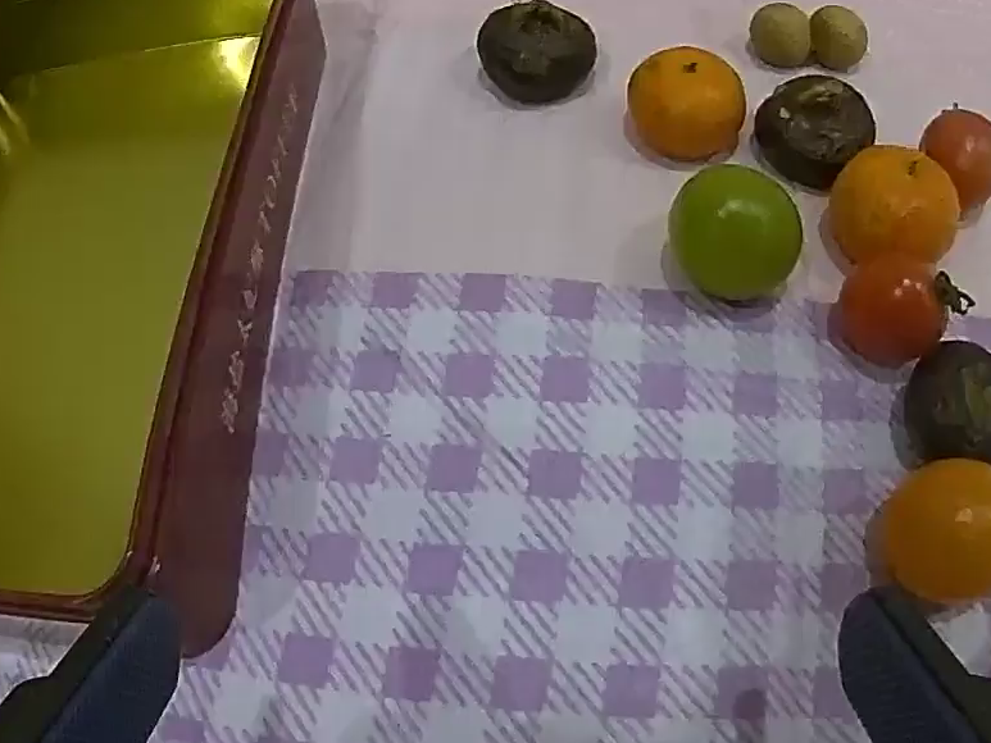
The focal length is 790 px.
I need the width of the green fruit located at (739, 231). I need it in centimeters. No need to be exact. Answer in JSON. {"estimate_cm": 4}
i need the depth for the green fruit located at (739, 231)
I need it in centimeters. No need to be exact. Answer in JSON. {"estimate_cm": 21}
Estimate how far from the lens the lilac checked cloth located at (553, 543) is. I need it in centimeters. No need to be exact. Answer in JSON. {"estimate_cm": 19}
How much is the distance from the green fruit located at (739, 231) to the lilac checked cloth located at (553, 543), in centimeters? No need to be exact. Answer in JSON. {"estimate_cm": 10}
